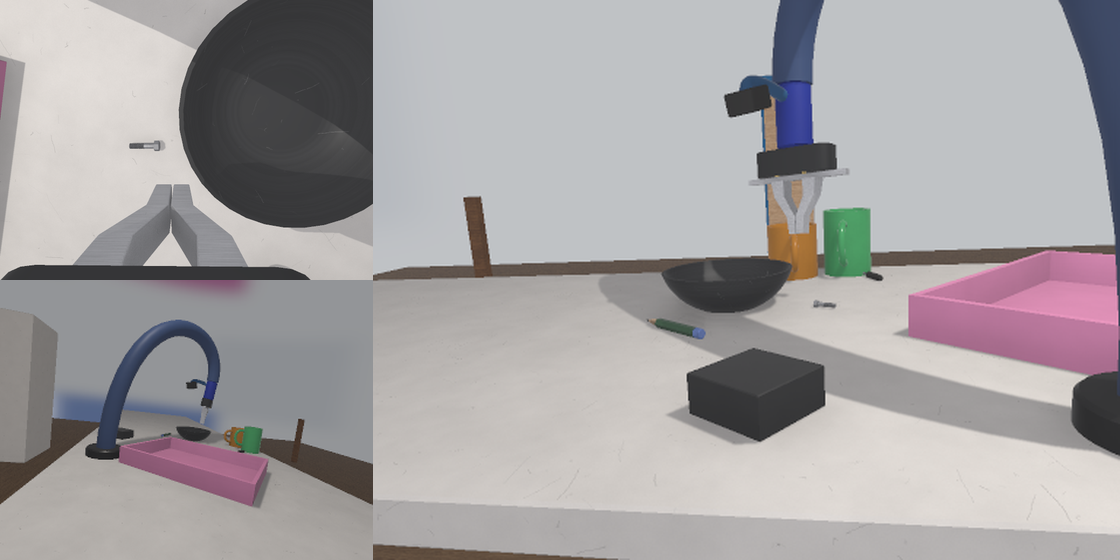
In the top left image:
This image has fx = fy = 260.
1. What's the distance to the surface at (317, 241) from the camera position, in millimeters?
226 millimeters
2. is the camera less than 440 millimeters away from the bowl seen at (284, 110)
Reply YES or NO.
YES
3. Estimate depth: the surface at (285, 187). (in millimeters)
199 millimeters
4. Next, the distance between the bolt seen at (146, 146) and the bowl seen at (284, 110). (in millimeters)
114 millimeters
